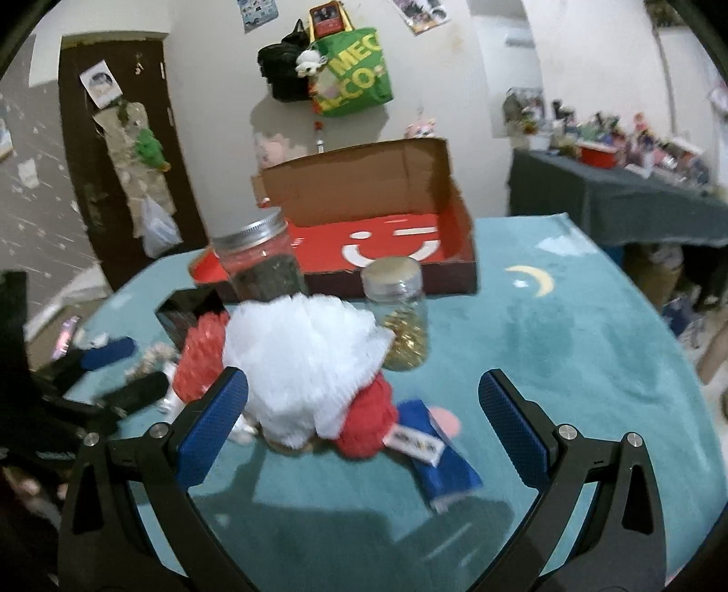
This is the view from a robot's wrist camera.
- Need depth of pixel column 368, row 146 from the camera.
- Looks like 43.9 cm.
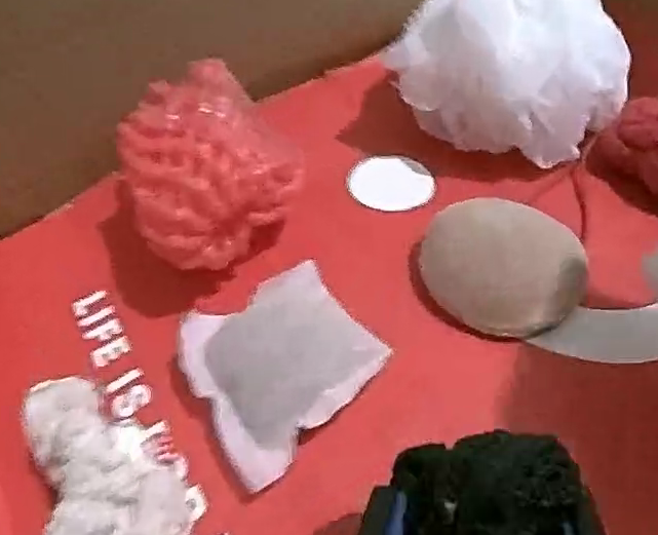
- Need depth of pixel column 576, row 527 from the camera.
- Looks like 9.2 cm.
